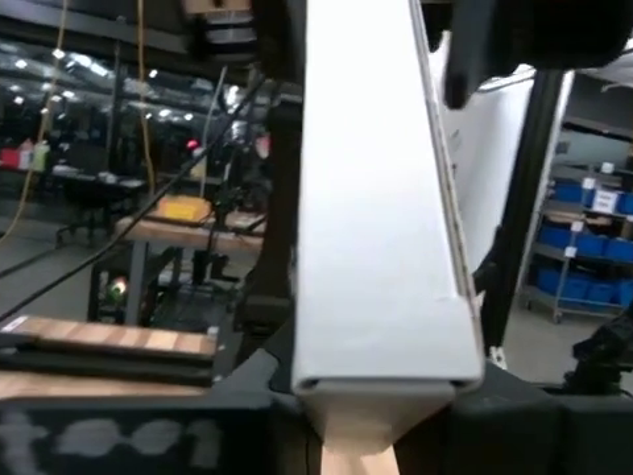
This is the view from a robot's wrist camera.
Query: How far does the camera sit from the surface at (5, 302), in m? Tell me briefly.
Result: About 2.757 m from the camera.
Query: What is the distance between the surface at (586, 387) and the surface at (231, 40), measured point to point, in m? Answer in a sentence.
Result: I'd say 0.186 m.
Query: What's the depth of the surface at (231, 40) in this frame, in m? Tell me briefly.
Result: Somewhere near 0.193 m.
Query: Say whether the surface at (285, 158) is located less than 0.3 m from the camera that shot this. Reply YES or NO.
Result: NO
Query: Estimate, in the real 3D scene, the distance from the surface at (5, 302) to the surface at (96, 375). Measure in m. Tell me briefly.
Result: 3.377 m
